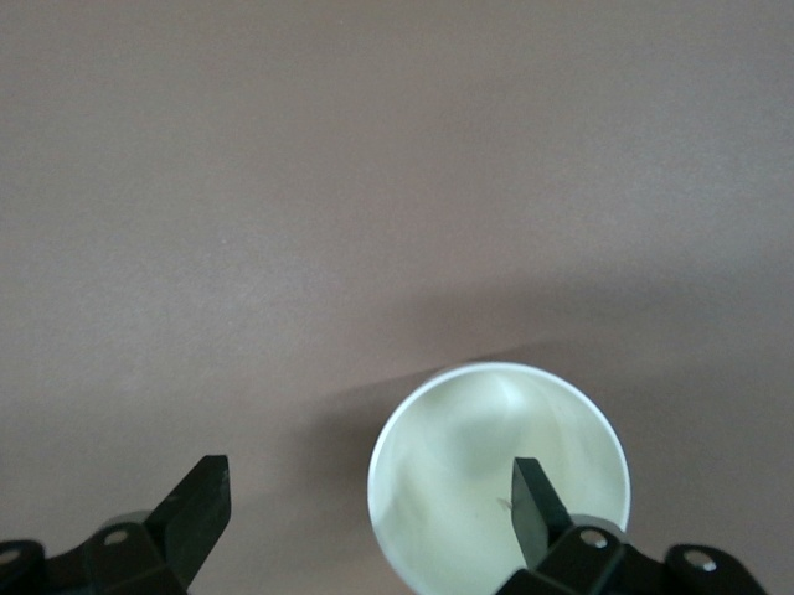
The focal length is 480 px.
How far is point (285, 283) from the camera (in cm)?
22.5
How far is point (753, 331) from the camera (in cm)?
22.3
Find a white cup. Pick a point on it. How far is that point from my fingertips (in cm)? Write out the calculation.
Where the fingertips would meet: pixel (370, 484), depth ≈ 16.4 cm
White cup: pixel (448, 446), depth ≈ 21.5 cm
Forward = object depth - fingertip depth = 21.5 - 16.4 = 5.1 cm
Right of the fingertips ≈ 3.2 cm
Down from the fingertips ≈ 0.2 cm
Total distance = √(forward² + right² + down²) = √(5.1² + 3.2² + 0.2²) = 6.0 cm
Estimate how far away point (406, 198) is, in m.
0.225
